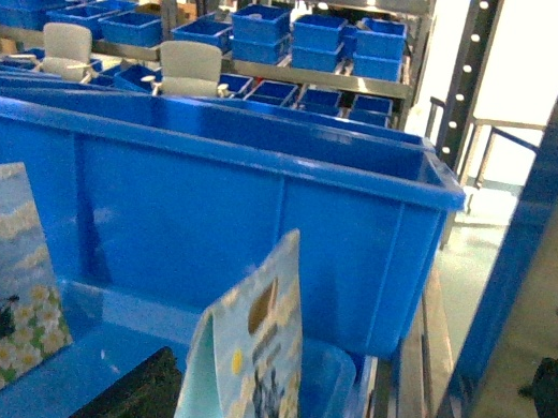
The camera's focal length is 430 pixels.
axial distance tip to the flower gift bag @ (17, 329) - 6.9 in
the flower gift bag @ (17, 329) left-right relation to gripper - left
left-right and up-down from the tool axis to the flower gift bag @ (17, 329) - 9.5 in to the left, 5.3 in down
